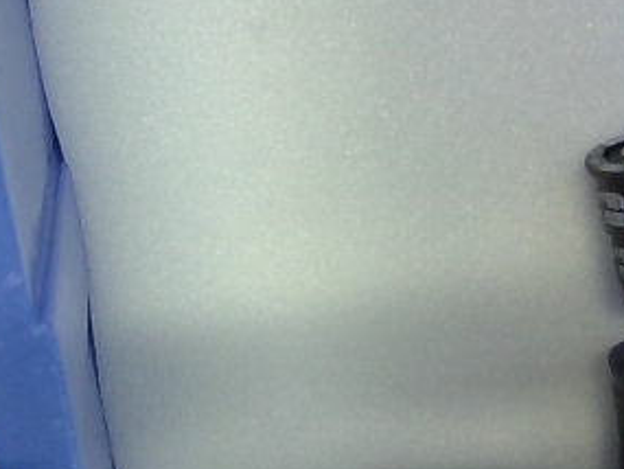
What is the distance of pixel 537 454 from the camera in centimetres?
31.3

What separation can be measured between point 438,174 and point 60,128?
10.3cm

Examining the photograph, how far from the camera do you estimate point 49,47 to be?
24.8cm

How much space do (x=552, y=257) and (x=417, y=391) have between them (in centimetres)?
5.4

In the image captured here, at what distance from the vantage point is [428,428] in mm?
305

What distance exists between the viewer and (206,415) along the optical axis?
289 millimetres

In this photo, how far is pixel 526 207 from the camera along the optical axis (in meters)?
0.29

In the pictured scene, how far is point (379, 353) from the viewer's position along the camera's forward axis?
29.5cm

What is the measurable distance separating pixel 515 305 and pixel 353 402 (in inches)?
2.09

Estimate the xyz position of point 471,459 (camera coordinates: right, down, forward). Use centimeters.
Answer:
(4.5, 6.5, 31.0)

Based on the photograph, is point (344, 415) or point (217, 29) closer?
point (217, 29)

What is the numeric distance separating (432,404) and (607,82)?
0.335 feet

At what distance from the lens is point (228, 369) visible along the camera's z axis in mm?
287

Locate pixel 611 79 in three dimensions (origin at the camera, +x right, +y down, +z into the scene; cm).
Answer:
(8.0, -4.2, 28.4)

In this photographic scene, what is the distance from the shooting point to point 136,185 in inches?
10.43

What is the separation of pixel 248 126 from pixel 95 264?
0.06 meters

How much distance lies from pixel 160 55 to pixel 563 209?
11.9 cm

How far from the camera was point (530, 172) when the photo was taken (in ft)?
0.94

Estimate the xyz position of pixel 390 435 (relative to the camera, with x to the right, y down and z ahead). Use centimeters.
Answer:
(2.2, 5.7, 30.3)
